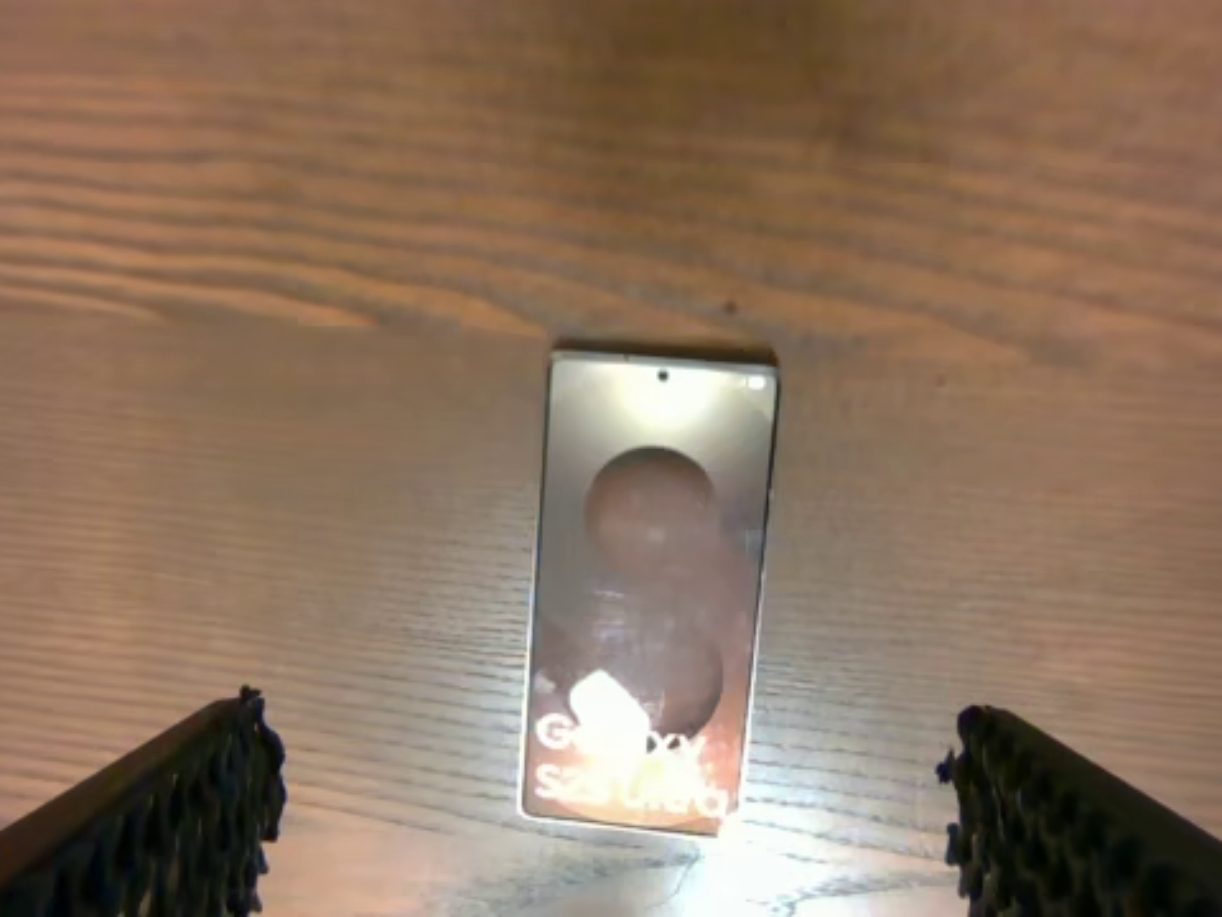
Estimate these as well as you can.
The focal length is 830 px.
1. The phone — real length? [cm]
Somewhere around 16.1 cm.
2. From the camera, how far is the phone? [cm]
It's roughly 27.5 cm from the lens.
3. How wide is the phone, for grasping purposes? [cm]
7.5 cm
